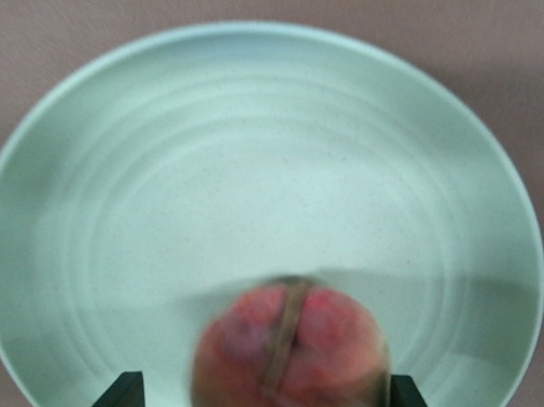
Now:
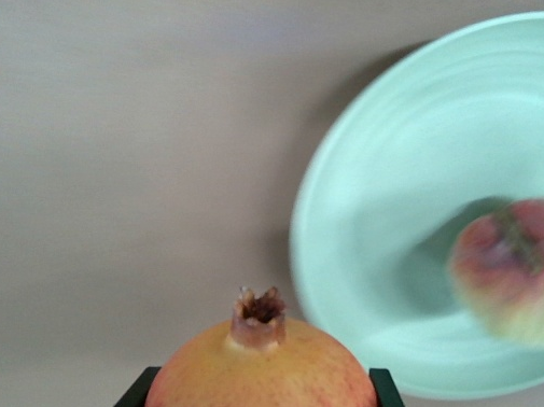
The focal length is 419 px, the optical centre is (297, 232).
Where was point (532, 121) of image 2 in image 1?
[320, 180]
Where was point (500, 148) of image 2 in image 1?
[278, 210]
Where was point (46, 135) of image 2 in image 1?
out of view
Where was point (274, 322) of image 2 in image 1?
moved
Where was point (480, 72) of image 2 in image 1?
[237, 107]
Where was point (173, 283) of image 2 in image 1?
out of view
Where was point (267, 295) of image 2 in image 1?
moved
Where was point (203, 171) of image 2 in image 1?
out of view
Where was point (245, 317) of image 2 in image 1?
moved
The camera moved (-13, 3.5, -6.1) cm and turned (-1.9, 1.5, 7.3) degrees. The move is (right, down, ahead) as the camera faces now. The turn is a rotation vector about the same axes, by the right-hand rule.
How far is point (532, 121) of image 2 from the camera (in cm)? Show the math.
Same point in image 1: (320, 180)
Lens distortion: small
Without the rotation = (320, 180) rotated by (1.9, -1.5, -7.3) degrees = (301, 164)
Parallax in x = 301 − 532 = -231 px
Pixels from centre = 301 − 297 = 4 px
Depth = (focal length × move right − pixels from centre × move ahead) / parallax = (419 × (-13) − 4 × (-6.1)) / (-231) = (-5447 − (-24.4)) / (-231) = -5422.6 / (-231) = 23.5 cm
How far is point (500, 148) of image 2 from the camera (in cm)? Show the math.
Same point in image 1: (278, 210)
Lens distortion: small
Without the rotation = (278, 210) rotated by (1.9, -1.5, -7.3) degrees = (263, 199)
Parallax in x = 263 − 500 = -237 px
Pixels from centre = 263 − 297 = -34 px
Depth = (focal length × move right − pixels from centre × move ahead) / parallax = (419 × (-13) − (-34) × (-6.1)) / (-237) = (-5447 − 207.4) / (-237) = -5654.4 / (-237) = 23.9 cm
